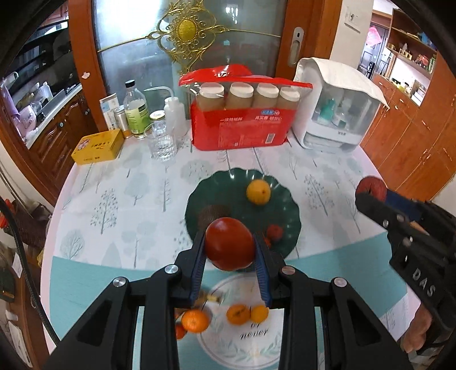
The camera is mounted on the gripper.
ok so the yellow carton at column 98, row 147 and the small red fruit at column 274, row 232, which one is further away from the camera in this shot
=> That's the yellow carton.
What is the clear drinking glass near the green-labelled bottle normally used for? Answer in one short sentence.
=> It is used for drinking water or other beverages.
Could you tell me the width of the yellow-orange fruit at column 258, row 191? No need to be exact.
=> The yellow-orange fruit at column 258, row 191: about 5 centimetres.
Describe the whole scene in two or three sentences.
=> A dark gripper holds a round reddish fruit above a table covered with a patterned cloth, where more fruit sits on plates. Jars, bottles and a white dispenser stand along the back of the table. Behind it are a wooden door with glass and gold decoration, and wooden cabinets on both sides.
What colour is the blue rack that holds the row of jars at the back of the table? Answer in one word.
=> Red
